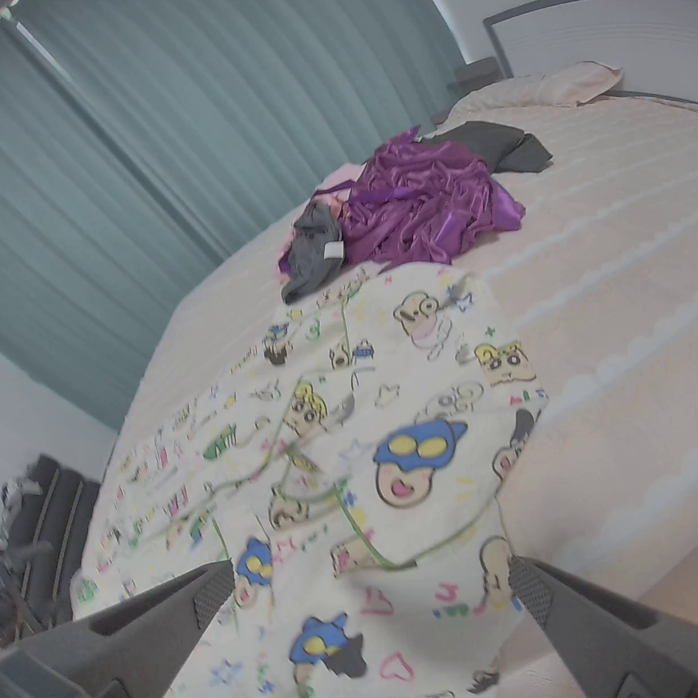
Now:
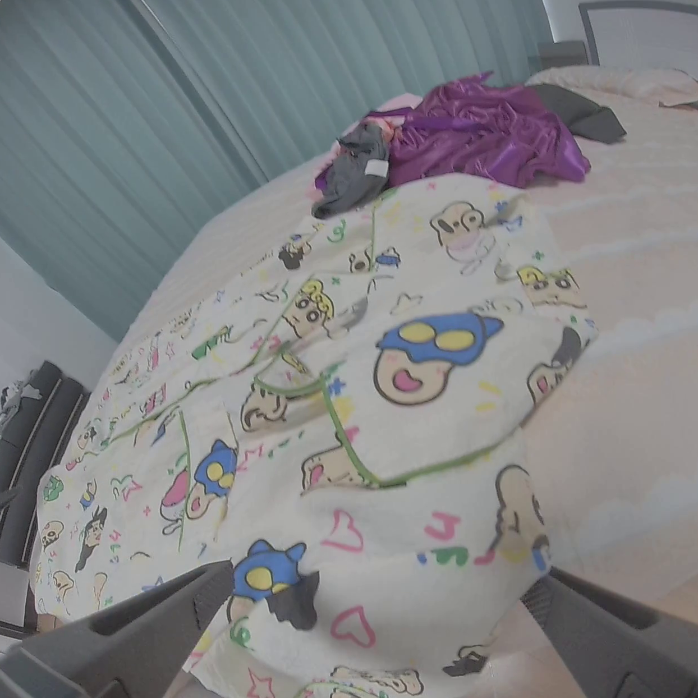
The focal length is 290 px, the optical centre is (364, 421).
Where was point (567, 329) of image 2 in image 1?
[520, 411]
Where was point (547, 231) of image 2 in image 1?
[494, 305]
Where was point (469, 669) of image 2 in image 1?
[488, 685]
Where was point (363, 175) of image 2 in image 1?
[323, 259]
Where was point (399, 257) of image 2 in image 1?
[372, 348]
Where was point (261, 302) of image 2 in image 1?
[258, 402]
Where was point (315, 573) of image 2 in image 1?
[359, 635]
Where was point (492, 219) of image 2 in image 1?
[446, 301]
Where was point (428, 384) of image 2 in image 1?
[418, 488]
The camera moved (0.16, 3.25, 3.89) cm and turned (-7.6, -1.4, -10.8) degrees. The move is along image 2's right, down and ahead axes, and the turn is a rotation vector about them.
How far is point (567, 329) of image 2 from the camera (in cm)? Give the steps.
In image 1: (520, 411)
Lens distortion: too large to triangulate
Estimated depth ≈ 11.1 cm
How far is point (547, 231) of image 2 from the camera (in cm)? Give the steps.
In image 1: (494, 305)
Lens distortion: too large to triangulate
Estimated depth ≈ 15.8 cm
